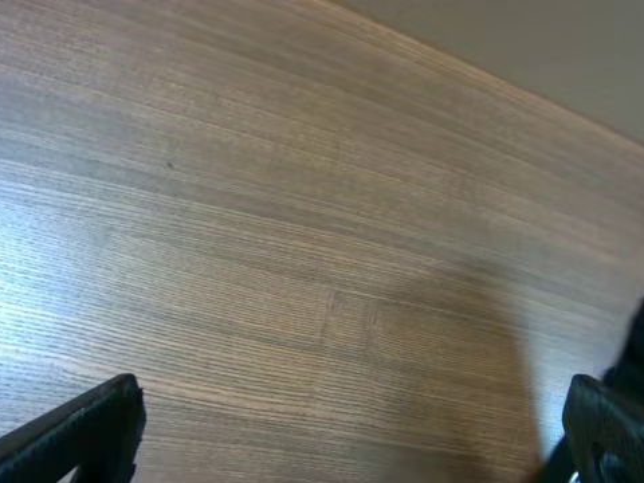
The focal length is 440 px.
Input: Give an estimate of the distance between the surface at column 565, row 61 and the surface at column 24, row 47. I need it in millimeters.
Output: 473 millimeters.
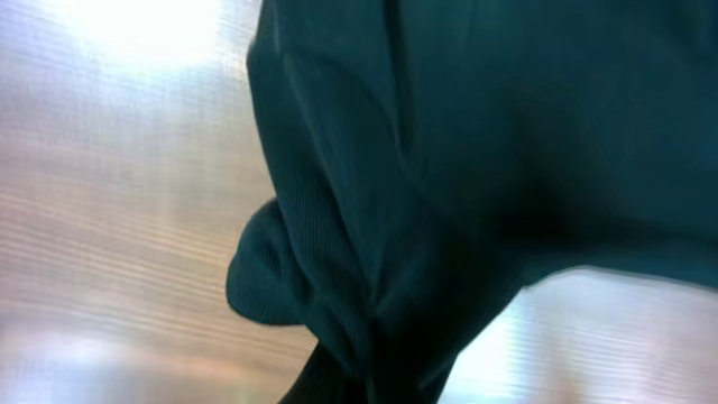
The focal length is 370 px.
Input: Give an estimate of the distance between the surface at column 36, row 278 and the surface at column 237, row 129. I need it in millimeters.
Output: 195 millimeters.
